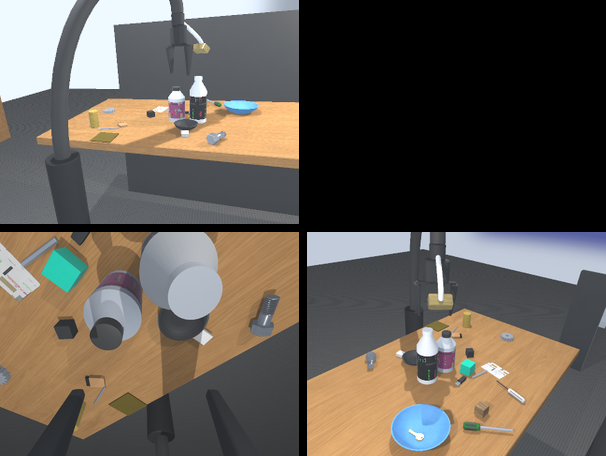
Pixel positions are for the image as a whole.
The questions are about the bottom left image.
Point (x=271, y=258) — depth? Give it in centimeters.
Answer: 23.7 centimeters
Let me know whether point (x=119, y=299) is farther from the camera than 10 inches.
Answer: no
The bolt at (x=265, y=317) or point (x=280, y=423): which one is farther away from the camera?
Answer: point (x=280, y=423)
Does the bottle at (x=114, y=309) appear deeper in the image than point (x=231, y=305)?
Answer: no
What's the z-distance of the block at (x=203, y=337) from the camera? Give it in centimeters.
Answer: 30.1 centimeters
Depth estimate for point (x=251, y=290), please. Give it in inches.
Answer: 10.4 inches
